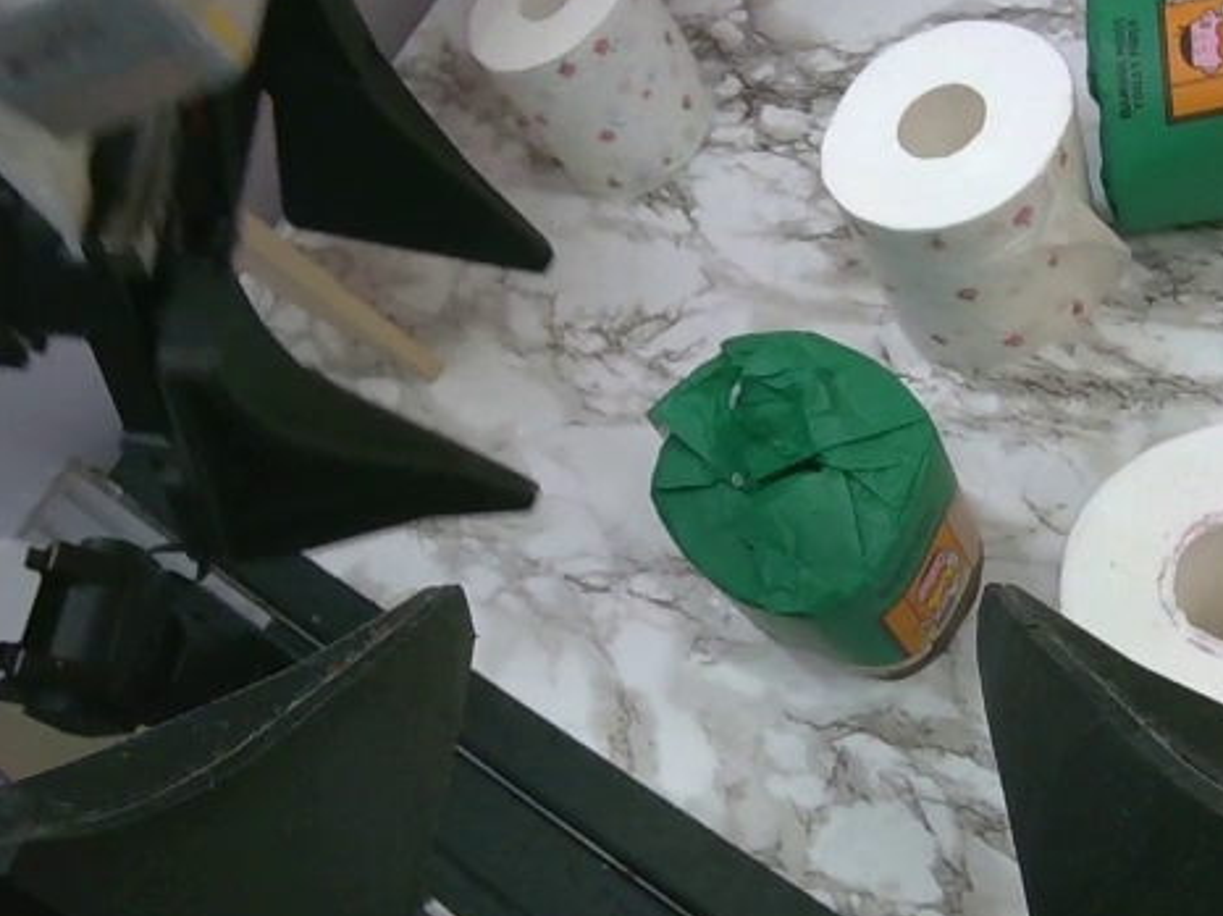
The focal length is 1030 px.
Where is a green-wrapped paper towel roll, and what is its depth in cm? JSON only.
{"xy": [801, 486], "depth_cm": 38.0}
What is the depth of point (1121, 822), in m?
0.092
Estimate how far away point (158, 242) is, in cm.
19.6
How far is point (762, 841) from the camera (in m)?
0.452
